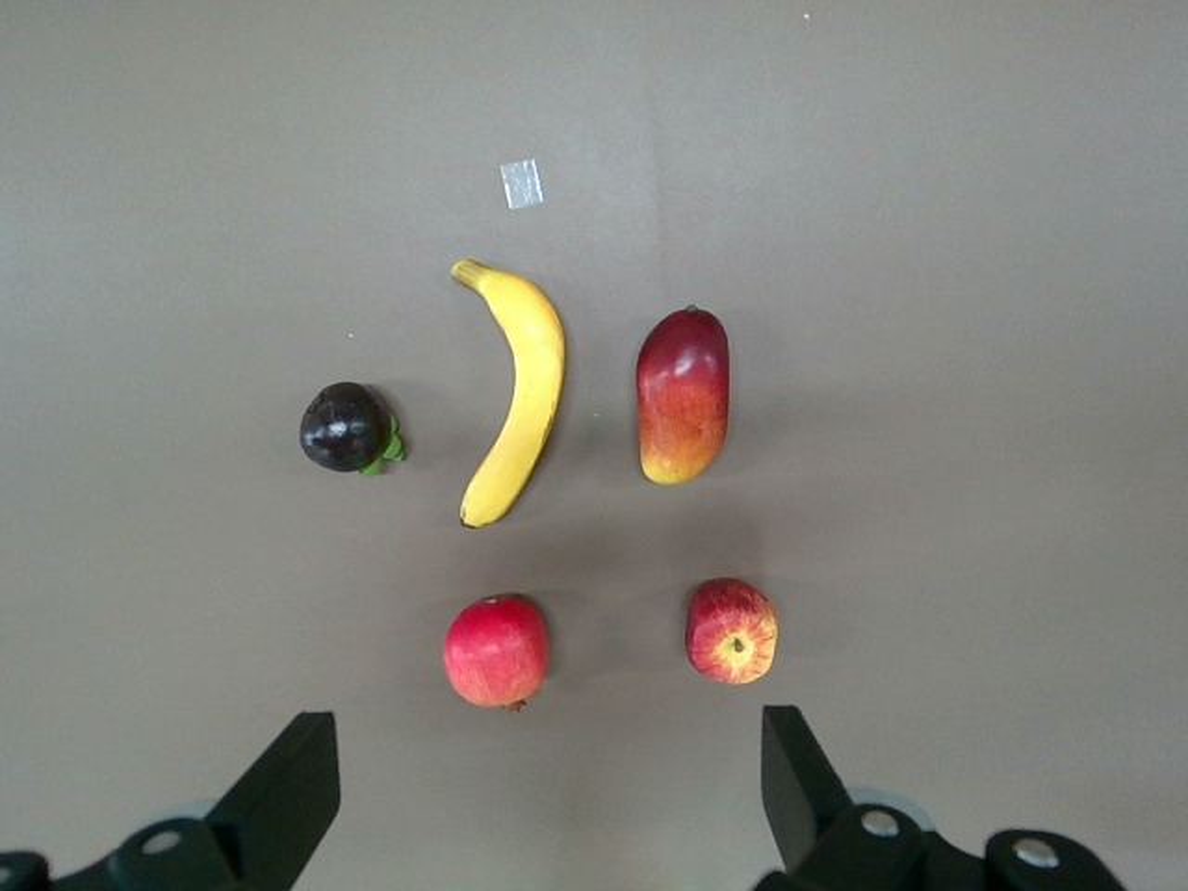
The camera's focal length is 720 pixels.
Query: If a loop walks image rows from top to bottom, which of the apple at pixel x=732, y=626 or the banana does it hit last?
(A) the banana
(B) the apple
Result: B
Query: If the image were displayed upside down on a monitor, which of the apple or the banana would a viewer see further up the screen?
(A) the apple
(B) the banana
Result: A
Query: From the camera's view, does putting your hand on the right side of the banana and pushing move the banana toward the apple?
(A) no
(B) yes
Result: A
